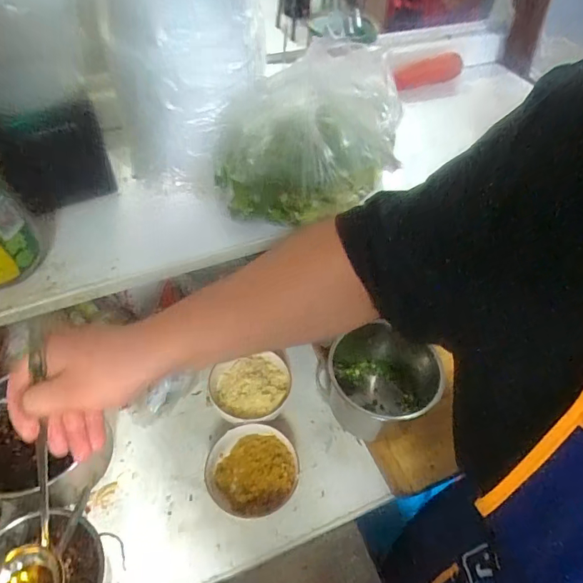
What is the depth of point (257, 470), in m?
0.551
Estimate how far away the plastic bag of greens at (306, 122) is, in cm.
50.7
